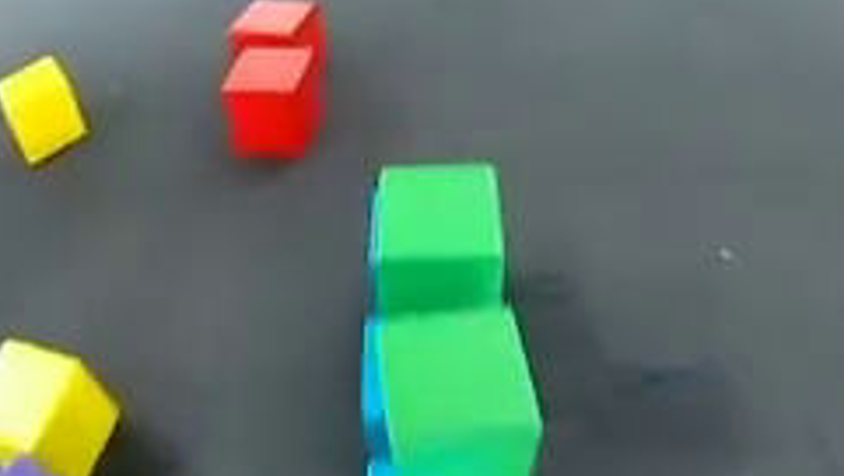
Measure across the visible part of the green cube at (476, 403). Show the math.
Actual span: about 2.9 cm
Endpoints: (385, 416), (534, 395)
Apparent span = sqrt((534 - 385)^2 + (416 - 395)^2) = 150 px
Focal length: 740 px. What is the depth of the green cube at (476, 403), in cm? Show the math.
Distance = focal length * actual span / apparent span = 740 * 2.9 / 150 = 14.3 cm
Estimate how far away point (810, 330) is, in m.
0.226
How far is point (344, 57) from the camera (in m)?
0.326
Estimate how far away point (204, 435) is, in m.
0.200
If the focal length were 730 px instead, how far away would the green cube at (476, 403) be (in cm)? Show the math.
Distance = focal length * actual span / apparent span = 730 * 2.9 / 150 = 14.1 cm
